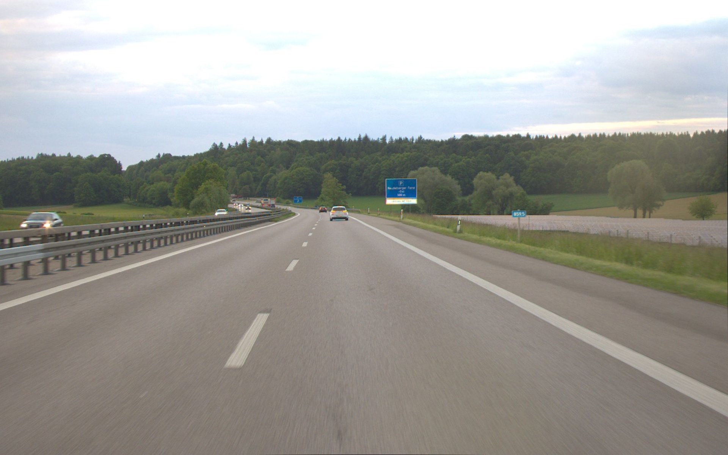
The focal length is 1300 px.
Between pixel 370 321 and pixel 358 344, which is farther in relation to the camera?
pixel 370 321

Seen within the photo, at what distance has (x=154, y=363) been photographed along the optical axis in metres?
12.9

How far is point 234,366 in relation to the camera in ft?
41.3

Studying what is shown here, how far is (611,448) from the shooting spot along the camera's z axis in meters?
8.36

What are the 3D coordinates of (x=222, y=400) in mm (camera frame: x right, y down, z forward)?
(-1117, 1418, 10422)

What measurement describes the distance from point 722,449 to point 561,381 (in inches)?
127

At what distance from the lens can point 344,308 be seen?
19606mm

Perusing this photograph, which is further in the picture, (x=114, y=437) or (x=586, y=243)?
(x=586, y=243)

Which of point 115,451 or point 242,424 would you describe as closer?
point 115,451

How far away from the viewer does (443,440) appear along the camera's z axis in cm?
865

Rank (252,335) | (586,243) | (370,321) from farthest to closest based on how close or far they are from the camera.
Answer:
(586,243)
(370,321)
(252,335)

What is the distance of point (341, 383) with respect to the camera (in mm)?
11471

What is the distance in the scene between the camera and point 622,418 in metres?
9.65

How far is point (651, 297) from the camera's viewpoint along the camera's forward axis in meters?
22.5

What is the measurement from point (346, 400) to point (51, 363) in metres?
3.67

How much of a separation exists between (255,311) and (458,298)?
419 cm

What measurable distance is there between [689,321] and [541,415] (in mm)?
8657

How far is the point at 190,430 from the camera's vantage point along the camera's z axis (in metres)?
9.03

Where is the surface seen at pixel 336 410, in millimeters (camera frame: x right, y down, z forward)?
(-191, 1427, 9932)

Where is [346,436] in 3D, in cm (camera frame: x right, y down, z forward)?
(-10, 144, 880)

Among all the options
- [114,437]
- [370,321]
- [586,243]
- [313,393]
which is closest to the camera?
[114,437]

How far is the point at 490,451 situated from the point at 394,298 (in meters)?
13.7

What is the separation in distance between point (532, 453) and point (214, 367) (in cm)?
506
